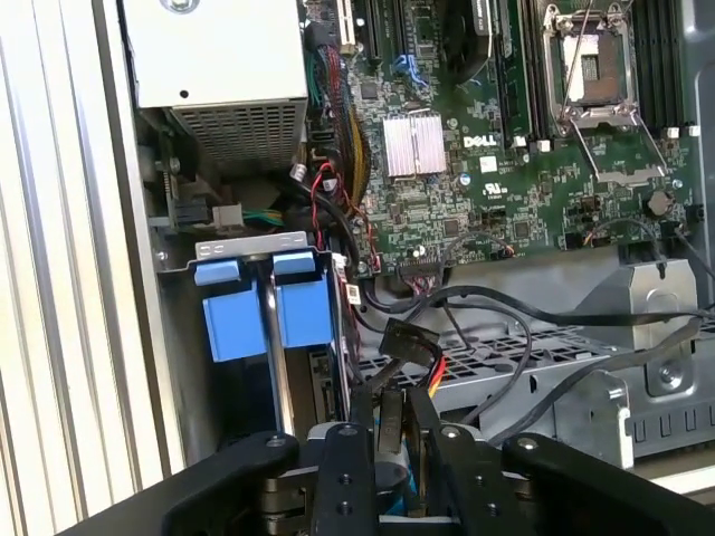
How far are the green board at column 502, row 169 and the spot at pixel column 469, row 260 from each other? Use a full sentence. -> From the green board at column 502, row 169 to the spot at pixel column 469, row 260 it is 7.5 cm.
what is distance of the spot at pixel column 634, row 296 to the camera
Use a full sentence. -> From the viewpoint of this photo, the spot at pixel column 634, row 296 is 27.4 cm away.
